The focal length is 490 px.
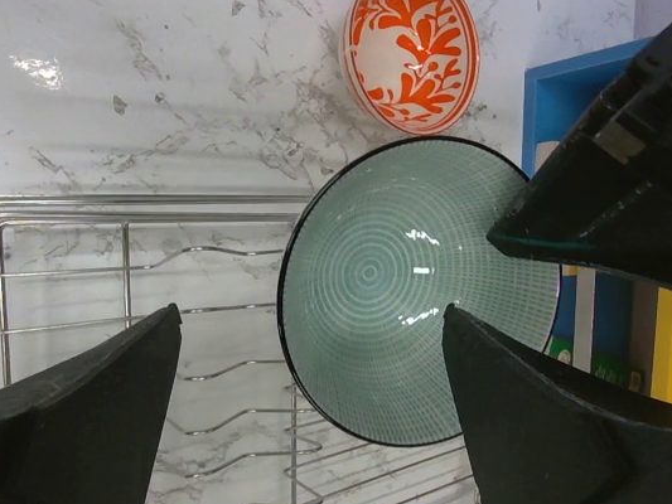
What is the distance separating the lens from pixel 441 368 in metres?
0.213

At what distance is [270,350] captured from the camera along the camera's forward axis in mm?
363

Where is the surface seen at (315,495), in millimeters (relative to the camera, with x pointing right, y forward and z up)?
(-16, 396, -197)

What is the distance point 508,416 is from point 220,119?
0.280 metres

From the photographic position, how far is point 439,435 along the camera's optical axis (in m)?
0.187

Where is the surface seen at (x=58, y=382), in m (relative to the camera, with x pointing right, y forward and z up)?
(-0.051, 0.088, -0.024)

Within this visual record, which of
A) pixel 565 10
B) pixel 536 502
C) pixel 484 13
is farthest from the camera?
pixel 565 10

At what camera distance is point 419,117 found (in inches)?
14.62

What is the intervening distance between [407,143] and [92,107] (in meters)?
0.212

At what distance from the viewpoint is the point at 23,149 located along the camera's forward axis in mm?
268

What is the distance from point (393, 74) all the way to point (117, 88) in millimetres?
202

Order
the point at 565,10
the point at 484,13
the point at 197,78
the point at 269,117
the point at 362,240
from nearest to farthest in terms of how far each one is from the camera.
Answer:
the point at 362,240 → the point at 197,78 → the point at 269,117 → the point at 484,13 → the point at 565,10

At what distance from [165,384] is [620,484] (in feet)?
0.359

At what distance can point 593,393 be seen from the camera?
0.279 ft

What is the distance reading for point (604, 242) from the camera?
6.45 inches

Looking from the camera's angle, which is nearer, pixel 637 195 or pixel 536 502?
pixel 536 502

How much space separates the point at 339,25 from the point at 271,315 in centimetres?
22.3

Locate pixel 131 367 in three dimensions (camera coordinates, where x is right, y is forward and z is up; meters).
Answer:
(-0.046, 0.109, -0.026)

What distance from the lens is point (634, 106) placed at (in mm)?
111

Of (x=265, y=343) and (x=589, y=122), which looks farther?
(x=265, y=343)

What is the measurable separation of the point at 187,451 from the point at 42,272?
0.505 ft

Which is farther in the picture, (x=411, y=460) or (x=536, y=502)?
(x=411, y=460)

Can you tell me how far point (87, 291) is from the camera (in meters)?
0.293
